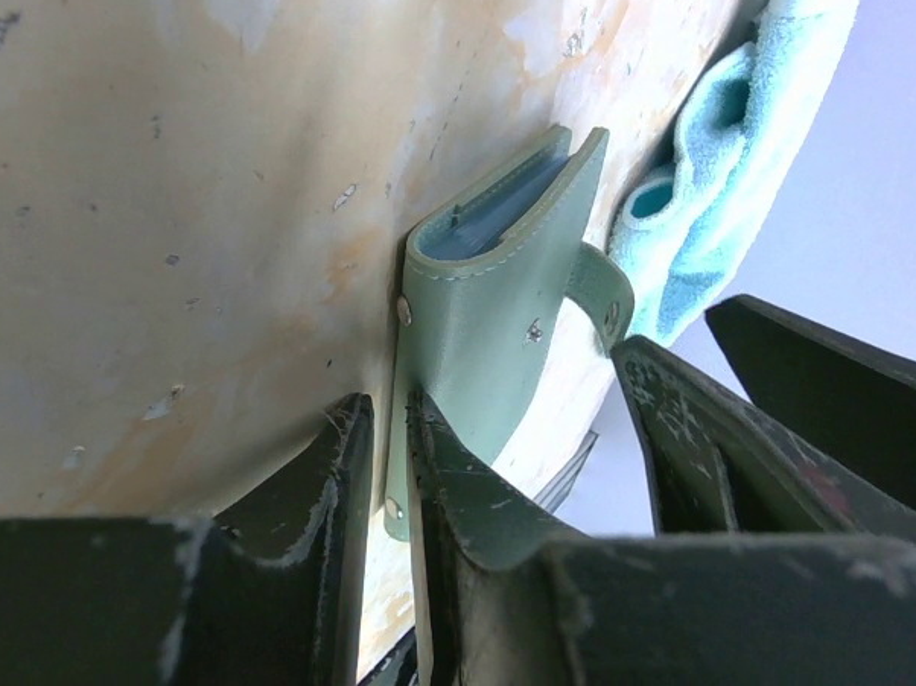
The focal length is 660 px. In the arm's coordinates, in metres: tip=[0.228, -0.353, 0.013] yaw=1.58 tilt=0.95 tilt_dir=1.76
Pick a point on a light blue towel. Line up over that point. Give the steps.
Light blue towel: pixel (693, 215)
Where the gripper would land: (363, 395)
Error right in the image ≈ 0.215 m
Error up in the image ≈ -0.050 m (measured parallel to the ground, though from here the point appears above the landing spot)
Image right, in the arm's axes = (cos(yaw), sin(yaw)) = (cos(1.58), sin(1.58)) = (-0.009, 1.000)
Image up, in the arm's axes = (-sin(yaw), cos(yaw)) = (-1.000, -0.009)
Move = error right * image right + error up * image up = 0.215 * (-0.009, 1.000) + (-0.050) * (-1.000, -0.009) = (0.048, 0.215) m
Goal = tip + move = (0.228, -0.353) + (0.048, 0.215) = (0.276, -0.138) m
Distance to move = sqrt(0.048^2 + 0.215^2) = 0.220 m
Already lined up (within 0.02 m)? 0.220 >= 0.02, so no
